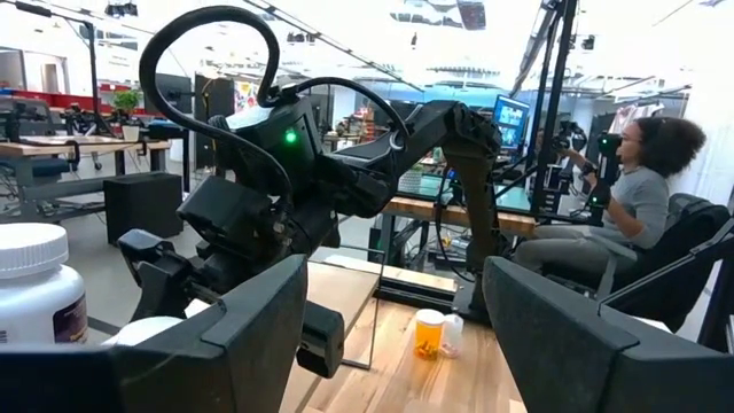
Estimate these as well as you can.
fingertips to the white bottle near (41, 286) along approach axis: 0.12 m
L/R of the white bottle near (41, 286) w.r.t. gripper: left
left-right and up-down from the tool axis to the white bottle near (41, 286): left 0.23 m; down 0.08 m
